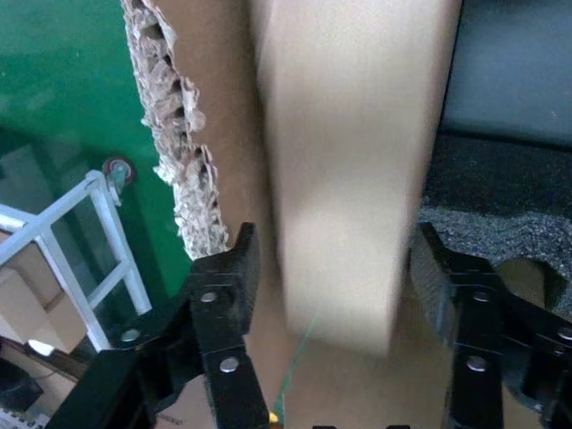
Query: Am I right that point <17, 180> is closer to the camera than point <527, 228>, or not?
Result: No.
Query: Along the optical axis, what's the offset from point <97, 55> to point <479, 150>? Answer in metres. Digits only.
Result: -1.0
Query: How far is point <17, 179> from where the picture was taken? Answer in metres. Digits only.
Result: 1.9
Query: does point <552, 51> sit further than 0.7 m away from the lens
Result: No.
